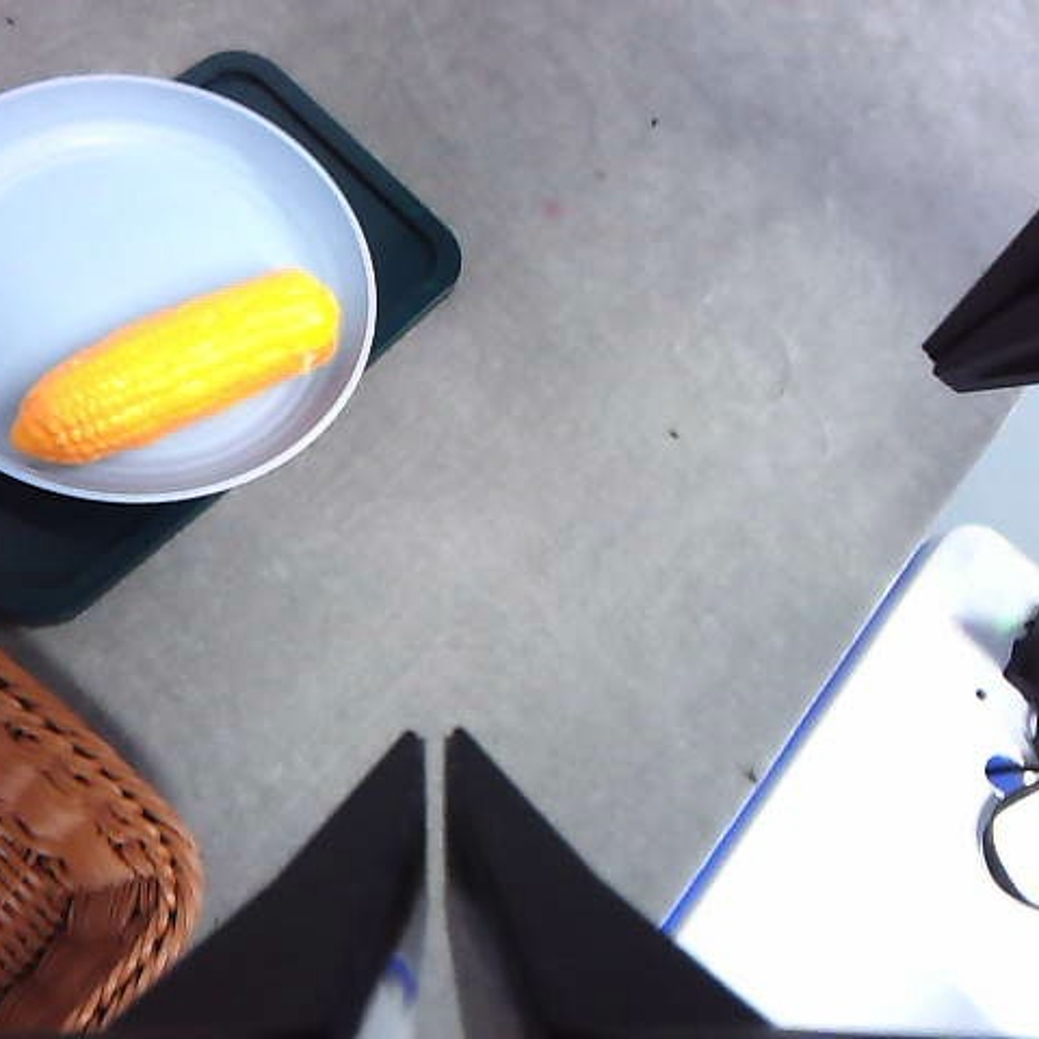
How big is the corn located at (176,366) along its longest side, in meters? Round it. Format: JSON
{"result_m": 0.14}
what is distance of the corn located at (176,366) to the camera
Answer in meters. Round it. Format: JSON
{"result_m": 0.40}
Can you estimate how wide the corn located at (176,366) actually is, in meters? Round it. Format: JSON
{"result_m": 0.05}
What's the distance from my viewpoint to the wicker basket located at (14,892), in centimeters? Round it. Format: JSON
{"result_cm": 35}
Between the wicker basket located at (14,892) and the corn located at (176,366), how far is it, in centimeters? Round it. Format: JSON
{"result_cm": 20}
